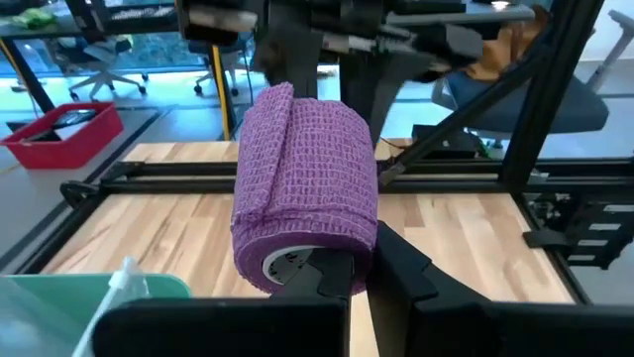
**Question:** is pixel (165,78) nearer to camera compared to the white core at pixel (284,265)
True or false?
**Answer:** False

**Question:** Range to pixel (271,161) in mm? Number only.
**Answer:** 88

**Question:** What is the depth value of pixel (371,166) in mm? Number only.
**Answer:** 103

**Question:** The bandage at pixel (308,188) — depth in mm? Number only.
**Answer:** 86

